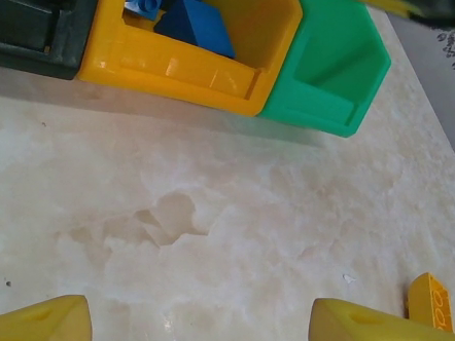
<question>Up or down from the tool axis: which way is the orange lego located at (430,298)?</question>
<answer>down</answer>
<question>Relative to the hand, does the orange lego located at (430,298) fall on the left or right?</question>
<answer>right</answer>
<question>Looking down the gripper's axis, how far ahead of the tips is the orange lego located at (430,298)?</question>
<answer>about 173 millimetres</answer>
